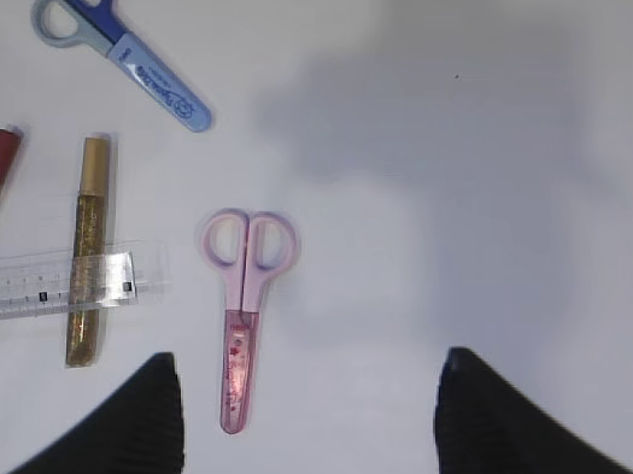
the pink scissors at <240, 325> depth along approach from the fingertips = 18.0 centimetres.
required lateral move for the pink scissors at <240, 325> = Left.
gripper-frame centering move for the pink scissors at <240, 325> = Left by 3.3 centimetres / down by 10.3 centimetres.
